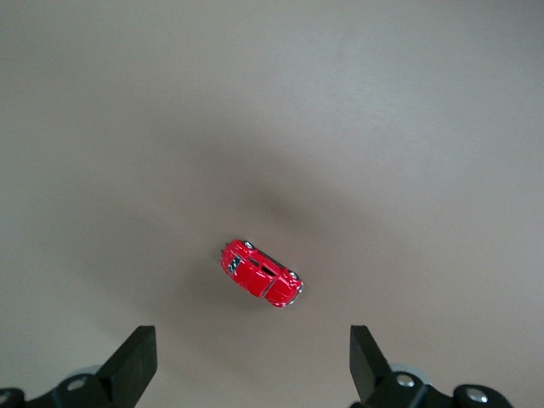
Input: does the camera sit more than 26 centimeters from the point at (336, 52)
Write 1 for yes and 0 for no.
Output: 1
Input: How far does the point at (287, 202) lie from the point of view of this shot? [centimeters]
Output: 40
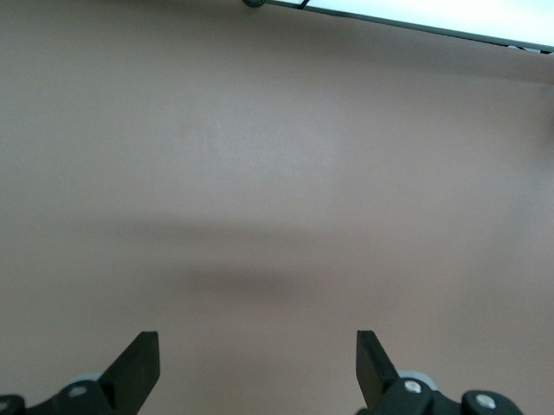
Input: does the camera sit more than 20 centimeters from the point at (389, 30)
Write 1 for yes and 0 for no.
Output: 1
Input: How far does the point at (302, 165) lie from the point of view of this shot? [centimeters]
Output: 52
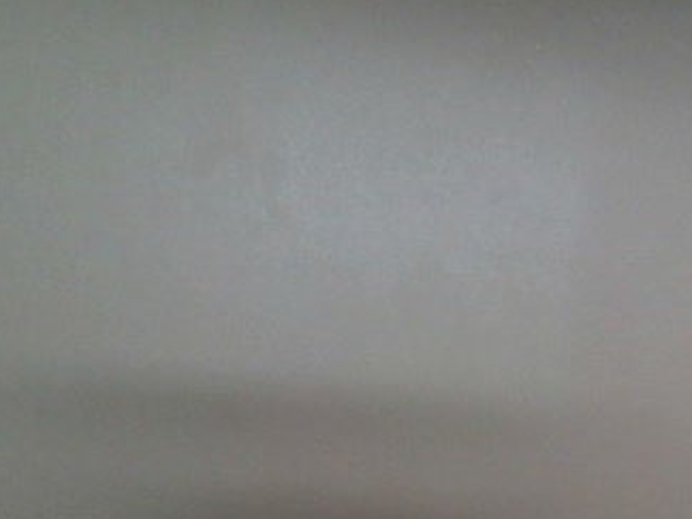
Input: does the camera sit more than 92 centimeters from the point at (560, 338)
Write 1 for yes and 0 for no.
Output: 0
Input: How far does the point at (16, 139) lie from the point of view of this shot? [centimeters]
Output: 52
